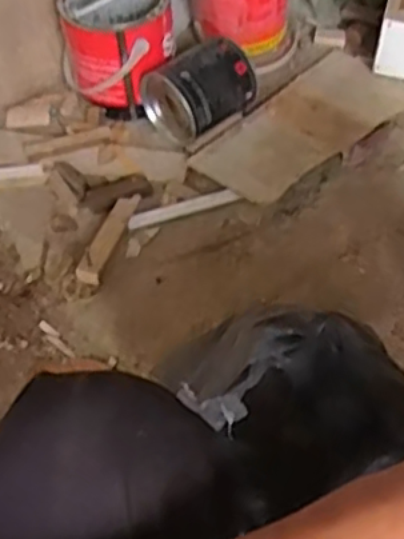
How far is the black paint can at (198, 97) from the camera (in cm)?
107.1
